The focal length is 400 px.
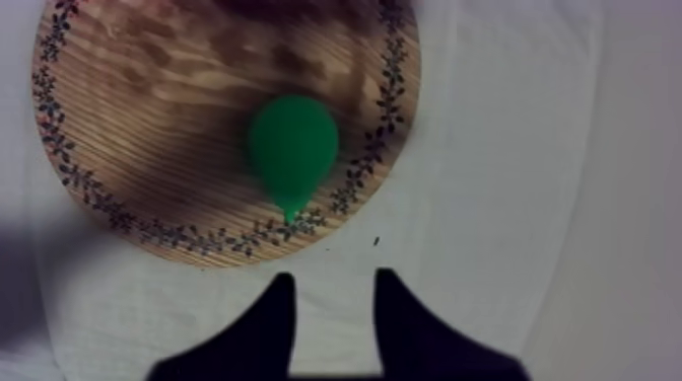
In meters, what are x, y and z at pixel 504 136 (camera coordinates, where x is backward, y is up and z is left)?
(-0.344, 0.051, -0.141)

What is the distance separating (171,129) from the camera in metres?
0.26

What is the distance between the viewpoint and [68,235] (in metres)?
0.26

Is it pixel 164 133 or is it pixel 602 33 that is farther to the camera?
pixel 602 33

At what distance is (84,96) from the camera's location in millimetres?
233

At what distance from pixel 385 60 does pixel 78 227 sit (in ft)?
0.91

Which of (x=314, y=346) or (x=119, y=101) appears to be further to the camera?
(x=314, y=346)

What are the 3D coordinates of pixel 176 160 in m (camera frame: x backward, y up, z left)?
(-0.269, 0.023, 0.129)

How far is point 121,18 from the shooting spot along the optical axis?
0.748 feet

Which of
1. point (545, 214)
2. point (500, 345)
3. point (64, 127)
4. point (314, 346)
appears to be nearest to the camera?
point (64, 127)

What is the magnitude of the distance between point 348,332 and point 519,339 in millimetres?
228

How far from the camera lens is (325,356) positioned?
0.36 m

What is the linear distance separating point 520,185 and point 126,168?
0.35m

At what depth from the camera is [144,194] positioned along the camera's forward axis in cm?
26.4

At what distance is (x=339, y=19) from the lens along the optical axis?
0.27 metres

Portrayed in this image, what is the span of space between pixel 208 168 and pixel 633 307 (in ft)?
1.39

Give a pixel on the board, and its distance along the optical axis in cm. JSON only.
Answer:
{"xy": [153, 123], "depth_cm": 25.7}

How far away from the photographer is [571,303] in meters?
0.39

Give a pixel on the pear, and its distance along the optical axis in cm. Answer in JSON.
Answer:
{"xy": [292, 148], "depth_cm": 24.4}
